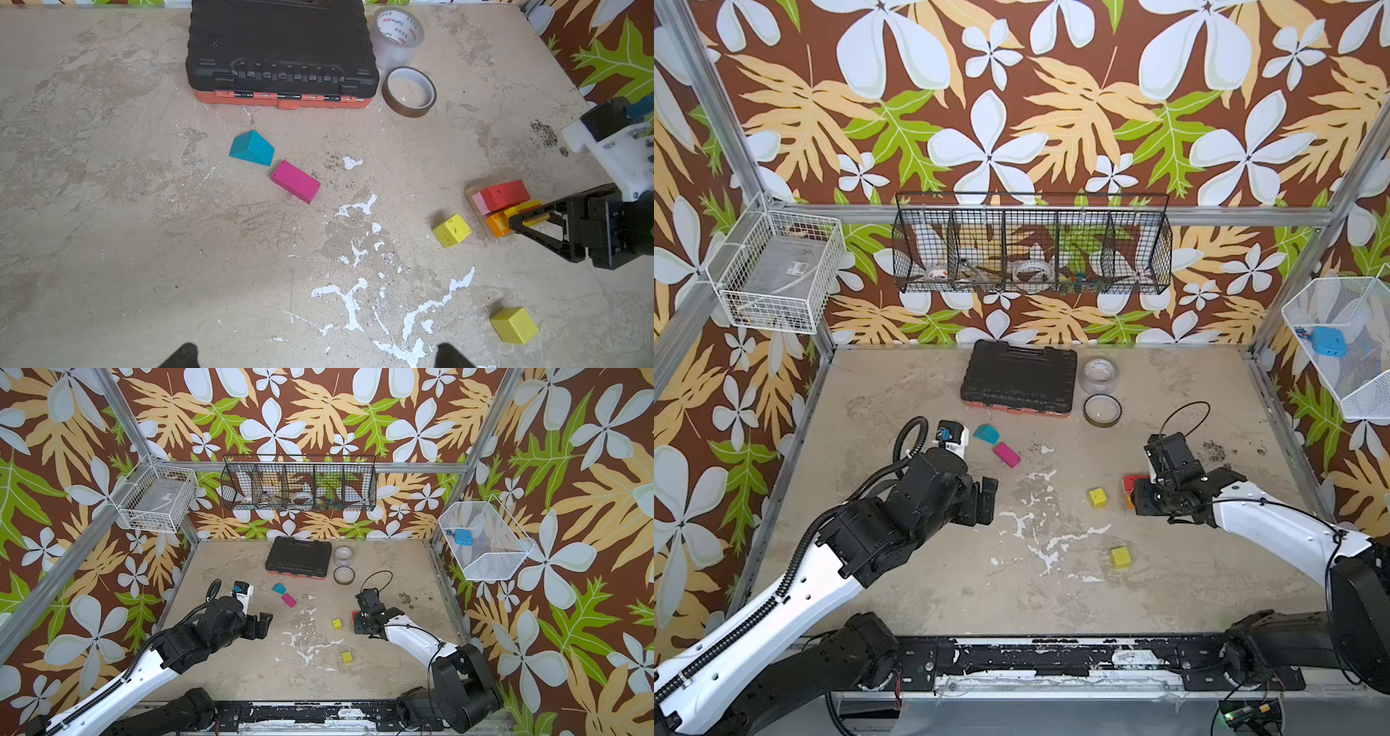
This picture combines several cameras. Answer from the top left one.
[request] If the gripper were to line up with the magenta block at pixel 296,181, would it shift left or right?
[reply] left
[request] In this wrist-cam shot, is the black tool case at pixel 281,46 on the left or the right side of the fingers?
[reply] left
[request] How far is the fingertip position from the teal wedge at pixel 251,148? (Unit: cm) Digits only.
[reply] 28.5
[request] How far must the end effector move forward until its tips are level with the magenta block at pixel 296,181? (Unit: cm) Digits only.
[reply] 26.0
